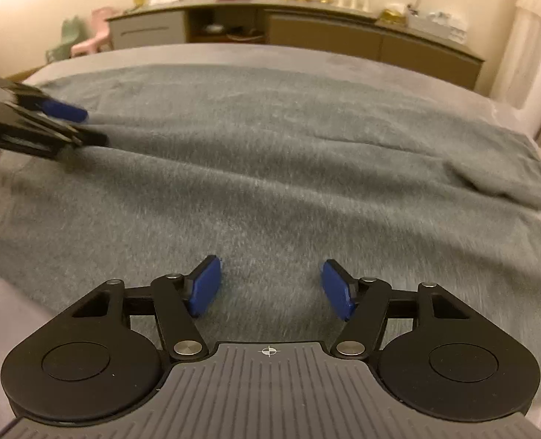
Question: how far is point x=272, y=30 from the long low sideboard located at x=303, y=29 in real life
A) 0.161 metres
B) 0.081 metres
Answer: A

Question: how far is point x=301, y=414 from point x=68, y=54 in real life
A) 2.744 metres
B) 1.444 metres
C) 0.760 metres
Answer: A

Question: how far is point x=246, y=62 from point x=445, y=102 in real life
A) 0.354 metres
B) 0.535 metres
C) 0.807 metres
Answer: A

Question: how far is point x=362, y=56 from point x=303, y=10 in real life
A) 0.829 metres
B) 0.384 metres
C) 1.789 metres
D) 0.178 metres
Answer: B

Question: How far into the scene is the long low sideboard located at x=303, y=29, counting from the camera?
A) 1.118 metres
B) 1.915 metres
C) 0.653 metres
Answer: A

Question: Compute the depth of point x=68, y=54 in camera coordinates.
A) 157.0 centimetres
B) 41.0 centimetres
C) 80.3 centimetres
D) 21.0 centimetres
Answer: A

